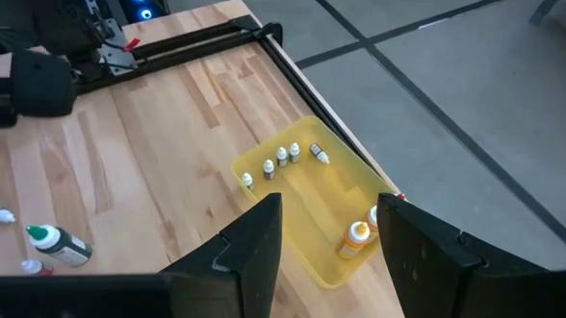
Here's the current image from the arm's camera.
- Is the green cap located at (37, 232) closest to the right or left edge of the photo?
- Left.
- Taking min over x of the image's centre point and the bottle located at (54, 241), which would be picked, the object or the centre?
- The object.
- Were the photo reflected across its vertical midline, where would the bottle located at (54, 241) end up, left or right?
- Right.
